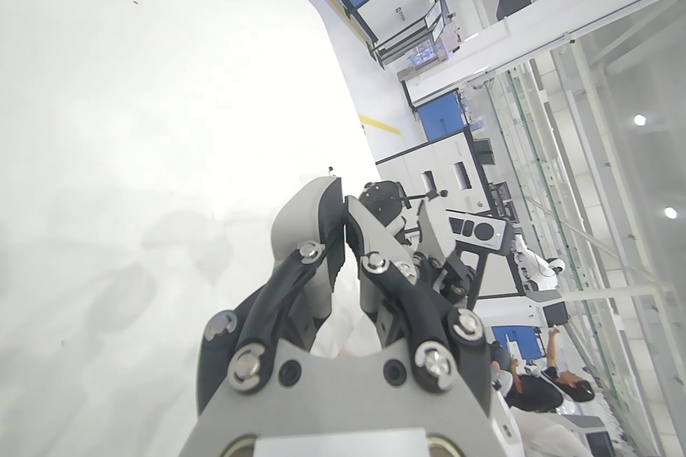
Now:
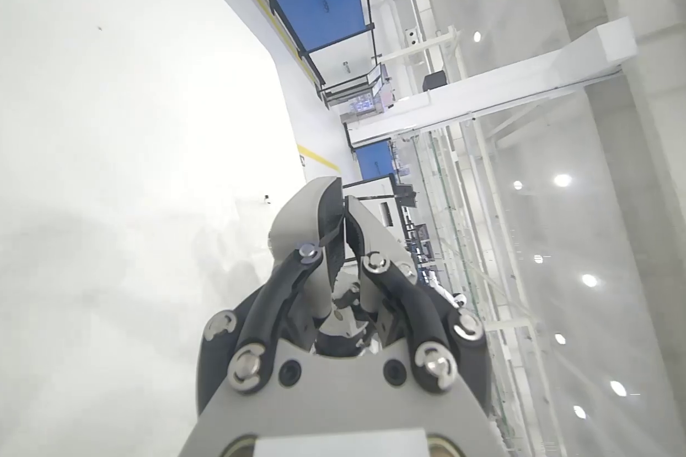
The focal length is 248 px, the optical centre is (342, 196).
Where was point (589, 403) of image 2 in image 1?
out of view
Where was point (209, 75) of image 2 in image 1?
[254, 40]
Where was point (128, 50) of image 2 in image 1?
[166, 22]
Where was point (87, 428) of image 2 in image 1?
[175, 427]
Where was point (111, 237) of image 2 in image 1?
[178, 226]
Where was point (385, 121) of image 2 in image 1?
[450, 68]
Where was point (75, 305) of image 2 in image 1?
[150, 300]
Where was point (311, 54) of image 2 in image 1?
[360, 9]
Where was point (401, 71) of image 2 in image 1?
[466, 3]
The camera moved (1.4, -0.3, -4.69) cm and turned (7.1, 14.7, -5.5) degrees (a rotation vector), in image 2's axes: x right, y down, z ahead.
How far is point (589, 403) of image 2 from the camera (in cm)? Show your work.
In image 1: out of view, so can't triangulate
Estimated depth ≈ 326.0 cm
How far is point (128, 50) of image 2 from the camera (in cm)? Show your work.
In image 1: (166, 22)
Lens distortion: small
Without the rotation = (166, 22) rotated by (-7.1, -14.7, 5.5) degrees = (92, 9)
Disparity in y = 9 - 50 = -41 px
Pixels from centre = 9 - 196 = -187 px
Depth = (focal length × move down - pixels from centre × move ahead) / disparity = (248 × (-0.3) - (-187) × (-4.69)) / (-41) = (-74.4 - 877.03) / (-41) = -951.43 / (-41) = 23.2 cm
